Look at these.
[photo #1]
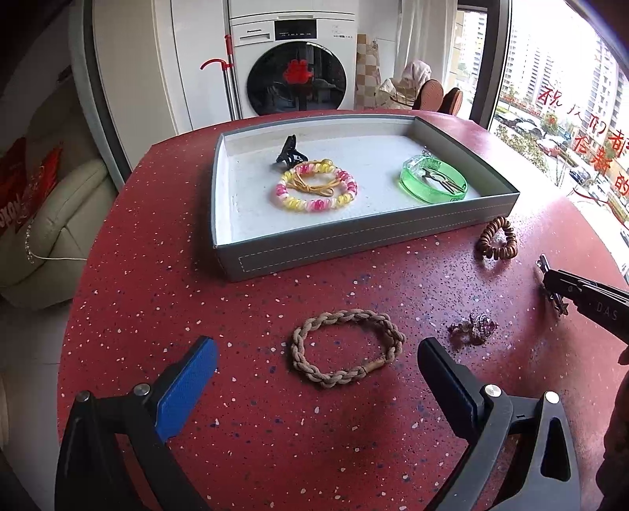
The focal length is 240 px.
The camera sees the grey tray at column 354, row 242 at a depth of 16.5 centimeters.
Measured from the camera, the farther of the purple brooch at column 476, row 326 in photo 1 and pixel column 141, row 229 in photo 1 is pixel column 141, row 229 in photo 1.
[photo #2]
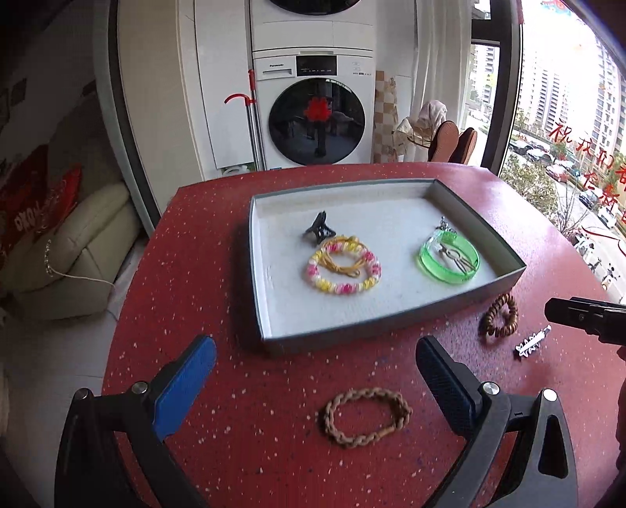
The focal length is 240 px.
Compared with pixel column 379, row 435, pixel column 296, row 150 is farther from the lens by 103.3 centimeters.
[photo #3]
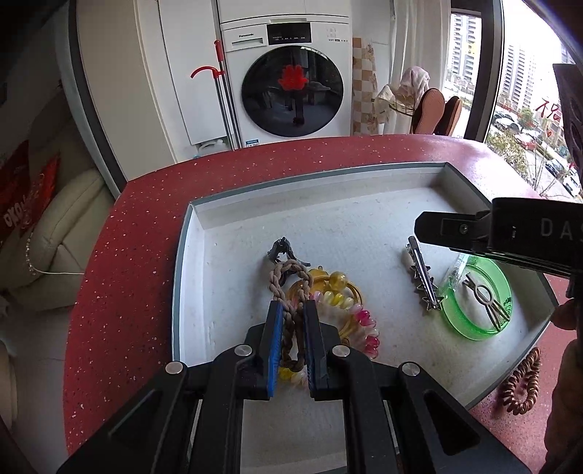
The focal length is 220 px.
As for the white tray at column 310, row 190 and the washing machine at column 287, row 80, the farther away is the washing machine.
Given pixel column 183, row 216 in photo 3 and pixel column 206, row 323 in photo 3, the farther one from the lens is pixel column 183, row 216 in photo 3.
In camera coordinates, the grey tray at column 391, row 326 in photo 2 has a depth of 19.1 centimeters.
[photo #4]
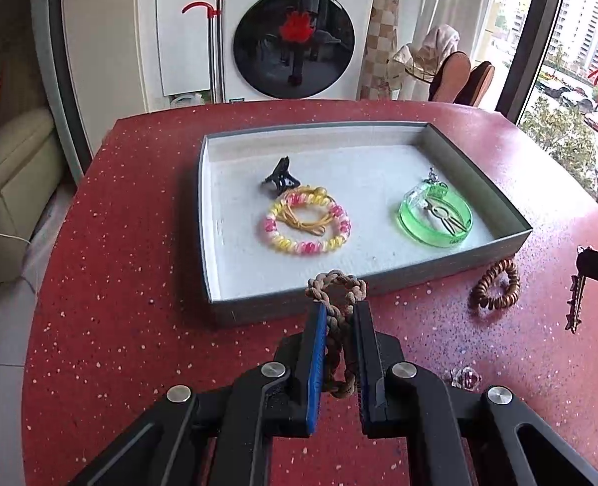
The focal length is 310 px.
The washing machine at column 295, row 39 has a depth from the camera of 103.9 centimeters.
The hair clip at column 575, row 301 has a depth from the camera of 15.0 centimeters.
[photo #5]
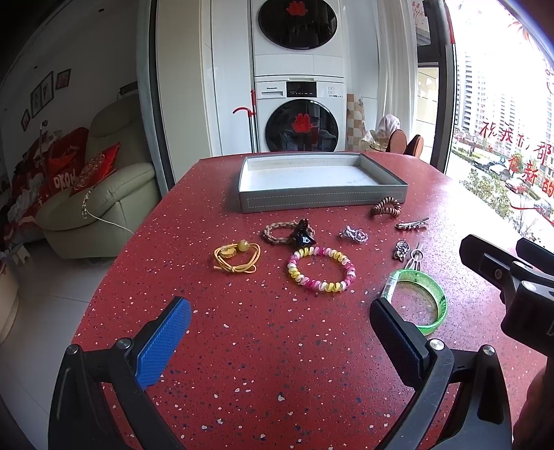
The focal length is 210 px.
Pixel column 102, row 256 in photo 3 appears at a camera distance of 20.7 centimeters.
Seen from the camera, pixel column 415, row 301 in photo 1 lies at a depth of 15.3 centimeters.
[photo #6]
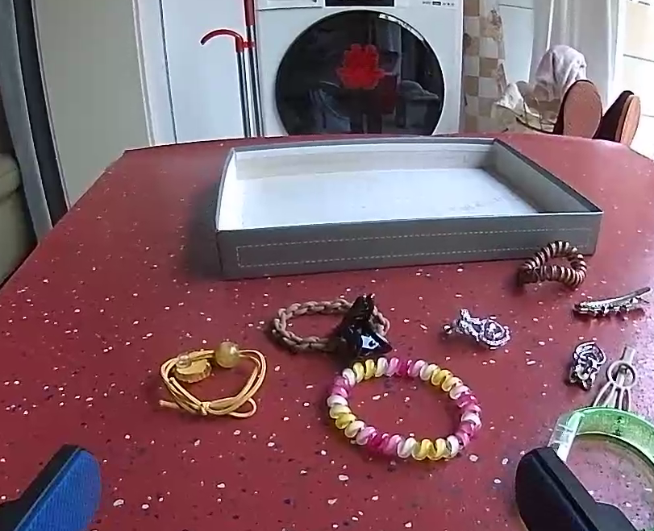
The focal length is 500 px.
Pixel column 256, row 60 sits 134.9 centimeters from the camera.
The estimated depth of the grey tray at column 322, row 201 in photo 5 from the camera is 32.9 centimeters.
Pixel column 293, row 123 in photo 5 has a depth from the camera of 127.3 centimeters.
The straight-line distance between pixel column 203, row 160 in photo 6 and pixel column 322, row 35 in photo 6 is 91.5 centimeters.
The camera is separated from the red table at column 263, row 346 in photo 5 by 15.7 centimeters.
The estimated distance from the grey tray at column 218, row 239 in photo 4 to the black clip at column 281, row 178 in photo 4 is 8.5 centimeters.
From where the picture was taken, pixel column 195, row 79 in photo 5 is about 83.2 centimeters away.
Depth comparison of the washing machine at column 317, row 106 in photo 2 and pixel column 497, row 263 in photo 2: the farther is the washing machine at column 317, row 106 in photo 2.
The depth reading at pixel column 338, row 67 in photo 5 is 104.2 centimeters.
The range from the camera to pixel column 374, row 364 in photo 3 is 7.1 centimeters.
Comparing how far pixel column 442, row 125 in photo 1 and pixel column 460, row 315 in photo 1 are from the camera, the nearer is pixel column 460, row 315 in photo 1.
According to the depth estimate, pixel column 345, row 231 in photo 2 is 29.9 centimeters from the camera.
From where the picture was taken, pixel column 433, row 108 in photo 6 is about 145.3 centimeters away.
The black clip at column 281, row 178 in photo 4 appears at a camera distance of 29.2 centimeters.
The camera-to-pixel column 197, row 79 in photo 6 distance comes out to 137.8 centimeters.
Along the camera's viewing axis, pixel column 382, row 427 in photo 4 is 6.2 centimeters out.
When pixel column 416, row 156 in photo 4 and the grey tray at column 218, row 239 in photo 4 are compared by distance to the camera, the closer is the grey tray at column 218, row 239 in photo 4.
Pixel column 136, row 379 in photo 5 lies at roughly 4.6 centimeters from the camera.
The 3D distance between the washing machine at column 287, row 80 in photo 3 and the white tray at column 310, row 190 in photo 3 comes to 97.0 centimeters.
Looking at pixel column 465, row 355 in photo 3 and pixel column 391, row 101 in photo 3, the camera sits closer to pixel column 465, row 355 in photo 3.
